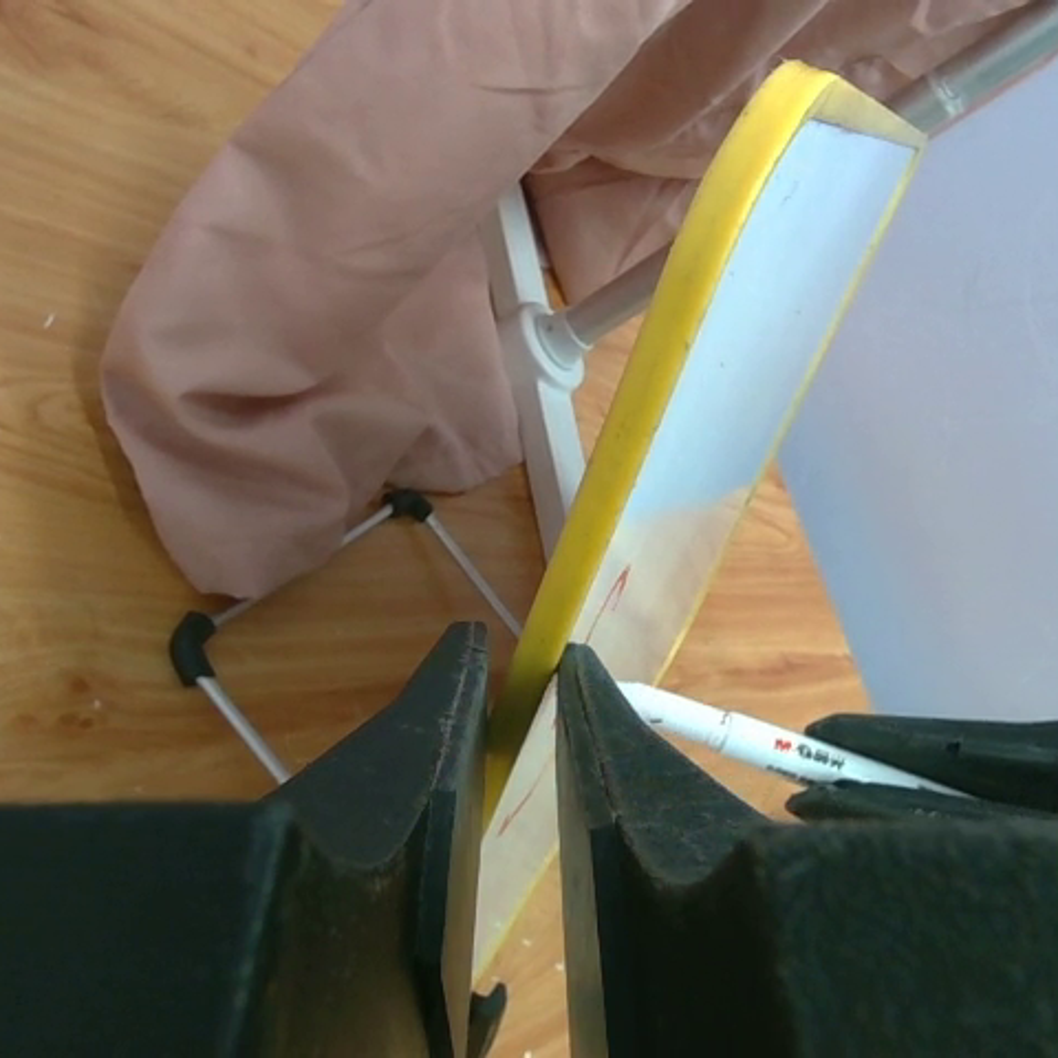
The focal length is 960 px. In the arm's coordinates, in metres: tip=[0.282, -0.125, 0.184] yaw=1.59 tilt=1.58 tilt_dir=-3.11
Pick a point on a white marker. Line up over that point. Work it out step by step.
White marker: pixel (792, 754)
Where the gripper would land: (521, 657)
Offset right in the image ≈ 0.075 m
Offset up in the image ≈ 0.011 m, ignoring height (the point only appears below the landing spot because of the viewpoint)
Image right, in the arm's axes = (cos(yaw), sin(yaw)) = (cos(1.59), sin(1.59)) = (-0.019, 1.000)
Image up, in the arm's axes = (-sin(yaw), cos(yaw)) = (-1.000, -0.019)
Move = offset right * image right + offset up * image up = 0.075 * (-0.019, 1.000) + 0.011 * (-1.000, -0.019) = (-0.012, 0.075) m
Goal = tip + move = (0.282, -0.125) + (-0.012, 0.075) = (0.270, -0.050) m
Distance to move = sqrt((-0.012)^2 + 0.075^2) = 0.076 m
Lined up to begin with (within 0.02 m)? 0.076 >= 0.02, so no
